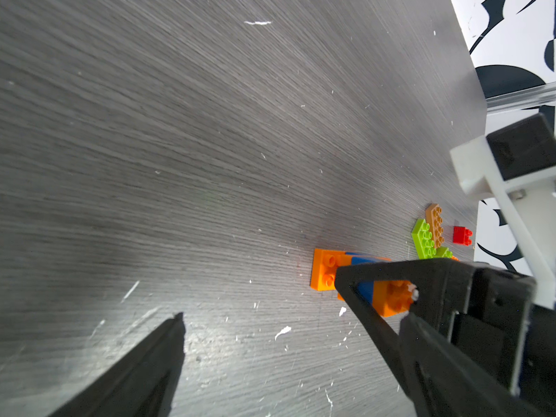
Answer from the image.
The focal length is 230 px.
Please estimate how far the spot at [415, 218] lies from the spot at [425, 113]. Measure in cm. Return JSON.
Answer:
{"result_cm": 15.5}
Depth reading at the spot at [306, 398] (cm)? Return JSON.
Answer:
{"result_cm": 20.8}
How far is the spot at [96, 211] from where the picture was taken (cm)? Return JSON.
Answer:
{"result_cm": 11.3}
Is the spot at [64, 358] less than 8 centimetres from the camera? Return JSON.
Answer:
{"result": false}
